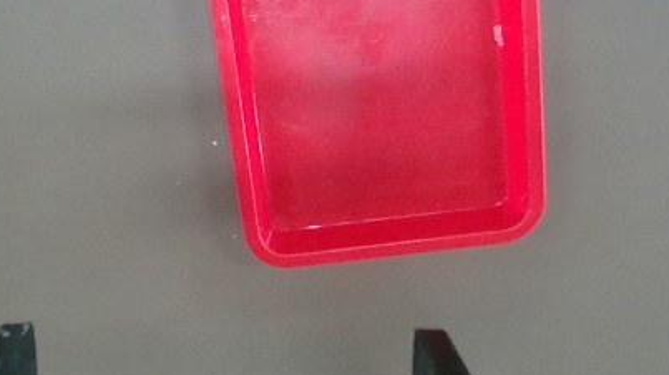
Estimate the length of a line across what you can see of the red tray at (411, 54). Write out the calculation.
Physical size: about 26.0 cm
Edges: (223, 78), (538, 38)
Apparent size = sqrt((538 - 223)^2 + (78 - 38)^2) = 318 px
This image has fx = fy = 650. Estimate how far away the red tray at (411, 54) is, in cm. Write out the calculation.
Depth = focal length * physical size / apparent size = 650 * 26.0 / 318 = 53.1 cm
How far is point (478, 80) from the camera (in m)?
0.56
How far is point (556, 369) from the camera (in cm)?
62.1
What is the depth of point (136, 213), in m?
0.59
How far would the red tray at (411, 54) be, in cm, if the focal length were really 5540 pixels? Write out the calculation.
Depth = focal length * physical size / apparent size = 5540 * 26.0 / 318 = 453.0 cm
